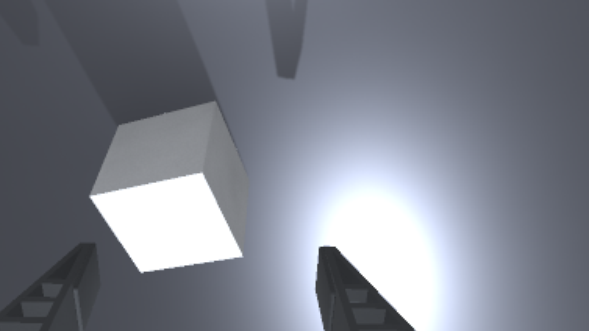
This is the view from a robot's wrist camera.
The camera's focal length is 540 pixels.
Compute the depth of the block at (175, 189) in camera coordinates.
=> By my estimate, the block at (175, 189) is 6.0 in from the camera.
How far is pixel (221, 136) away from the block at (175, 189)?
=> distance from pixel (221, 136) to the block at (175, 189) is roughly 1.1 in
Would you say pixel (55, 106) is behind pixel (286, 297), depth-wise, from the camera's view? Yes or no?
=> No
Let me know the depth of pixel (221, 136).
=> The camera is separated from pixel (221, 136) by 6.9 in.
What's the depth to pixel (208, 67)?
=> Measured from the camera, pixel (208, 67) is 6.6 in away.
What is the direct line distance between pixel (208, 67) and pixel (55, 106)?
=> Between pixel (208, 67) and pixel (55, 106), the distance is 2.2 in.
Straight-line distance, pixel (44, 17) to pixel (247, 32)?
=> Straight-line distance, pixel (44, 17) to pixel (247, 32): 2.5 in.
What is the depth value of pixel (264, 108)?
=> Pixel (264, 108) is at a depth of 7.0 in.
